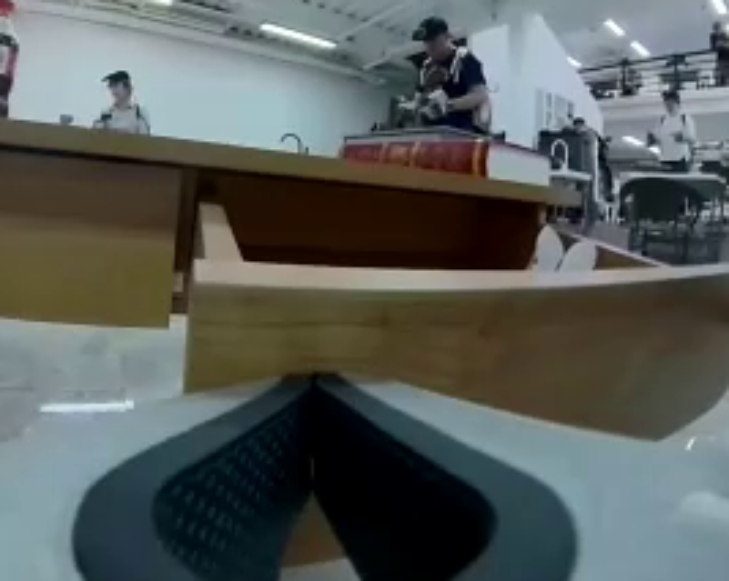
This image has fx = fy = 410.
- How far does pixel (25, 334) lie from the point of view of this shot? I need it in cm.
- about 85 cm
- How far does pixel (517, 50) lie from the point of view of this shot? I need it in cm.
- about 412 cm
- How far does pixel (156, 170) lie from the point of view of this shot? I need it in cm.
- about 25 cm
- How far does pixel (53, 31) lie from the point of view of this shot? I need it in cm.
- about 364 cm
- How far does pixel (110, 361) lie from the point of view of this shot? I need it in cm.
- about 85 cm
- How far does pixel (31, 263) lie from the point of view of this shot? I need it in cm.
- about 23 cm
